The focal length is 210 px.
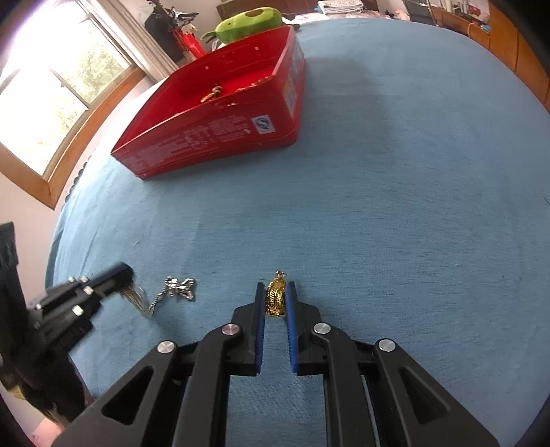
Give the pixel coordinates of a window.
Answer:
[51, 86]

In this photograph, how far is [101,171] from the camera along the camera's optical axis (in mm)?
394

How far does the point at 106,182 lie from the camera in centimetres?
33.9

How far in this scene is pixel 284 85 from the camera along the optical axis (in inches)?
5.81

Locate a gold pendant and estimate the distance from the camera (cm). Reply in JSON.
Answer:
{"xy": [275, 297], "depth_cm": 12.6}

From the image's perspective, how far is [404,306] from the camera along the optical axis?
10.8 centimetres

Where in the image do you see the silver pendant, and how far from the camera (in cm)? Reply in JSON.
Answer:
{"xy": [180, 287], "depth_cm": 16.6}

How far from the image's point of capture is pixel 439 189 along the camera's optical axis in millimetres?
123

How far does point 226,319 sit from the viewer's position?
145 millimetres

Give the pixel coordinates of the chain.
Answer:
[150,309]

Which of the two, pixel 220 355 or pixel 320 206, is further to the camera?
pixel 320 206

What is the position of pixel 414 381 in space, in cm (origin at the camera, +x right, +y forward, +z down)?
(4.6, 4.5, 4.9)

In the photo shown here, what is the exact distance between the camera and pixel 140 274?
7.65 inches

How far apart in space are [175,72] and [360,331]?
48.1 centimetres

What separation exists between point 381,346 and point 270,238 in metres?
0.110

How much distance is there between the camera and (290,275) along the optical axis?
0.142 meters

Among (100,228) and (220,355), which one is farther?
(100,228)

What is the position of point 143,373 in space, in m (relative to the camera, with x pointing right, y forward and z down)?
(-0.045, 0.050, 0.048)

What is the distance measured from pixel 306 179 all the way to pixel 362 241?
0.067m

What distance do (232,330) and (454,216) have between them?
16.1cm

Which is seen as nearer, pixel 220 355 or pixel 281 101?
pixel 220 355

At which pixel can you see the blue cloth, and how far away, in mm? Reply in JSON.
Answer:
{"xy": [395, 206], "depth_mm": 132}
